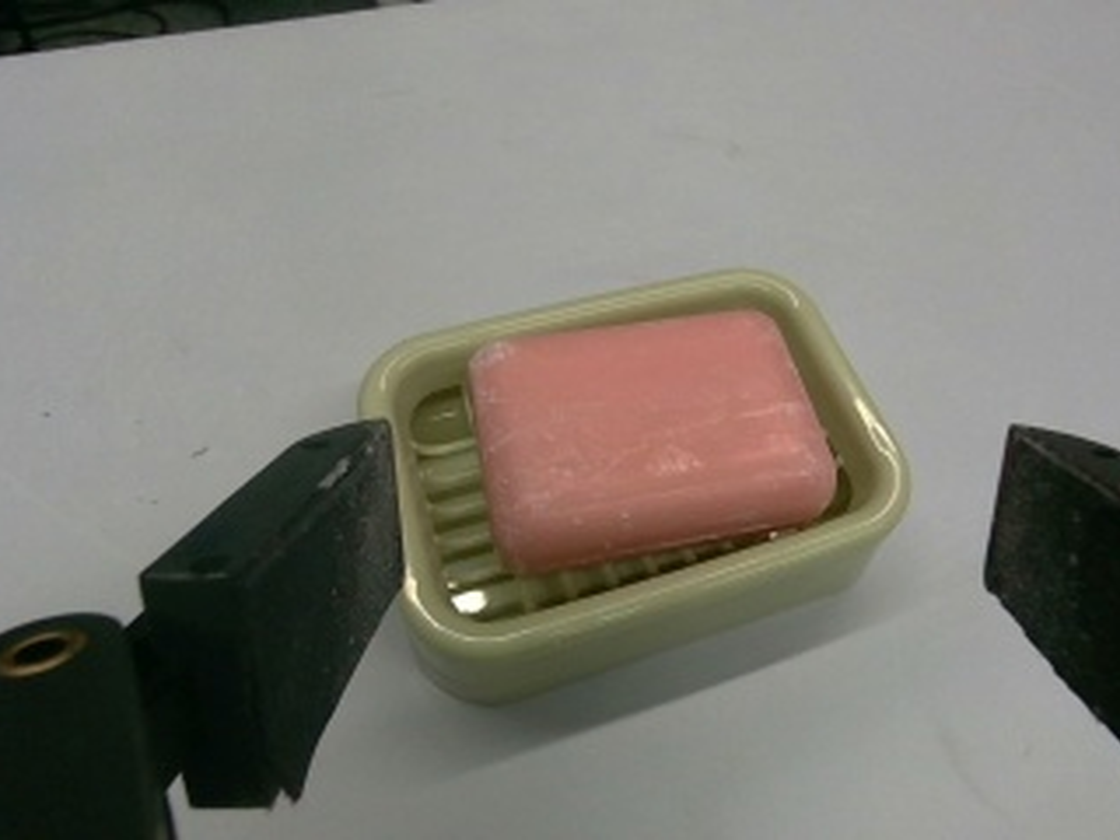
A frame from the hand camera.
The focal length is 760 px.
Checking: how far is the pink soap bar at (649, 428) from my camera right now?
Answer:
The pink soap bar at (649, 428) sits about 165 mm away.
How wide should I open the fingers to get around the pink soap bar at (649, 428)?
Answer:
Roughly 73 mm.
